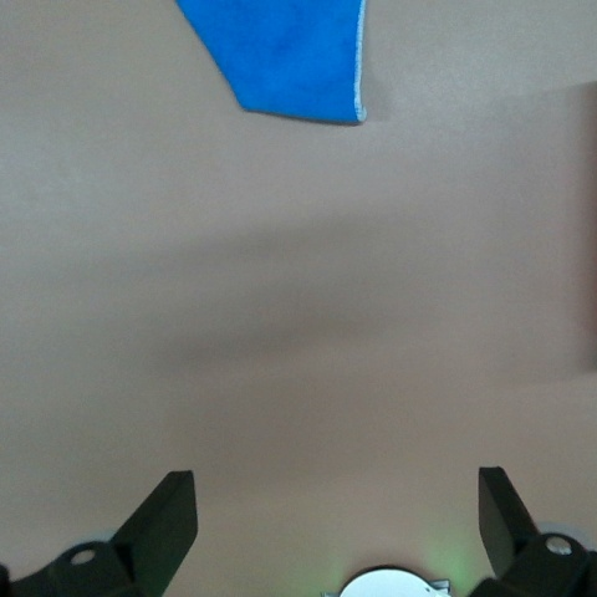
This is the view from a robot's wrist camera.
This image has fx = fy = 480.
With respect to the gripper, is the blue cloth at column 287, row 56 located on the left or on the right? left
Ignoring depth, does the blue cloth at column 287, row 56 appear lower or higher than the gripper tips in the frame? higher
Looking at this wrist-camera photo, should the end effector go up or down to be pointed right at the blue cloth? up
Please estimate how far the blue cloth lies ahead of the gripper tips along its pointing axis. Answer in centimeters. 35.2 centimeters
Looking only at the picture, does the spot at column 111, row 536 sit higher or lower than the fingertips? lower
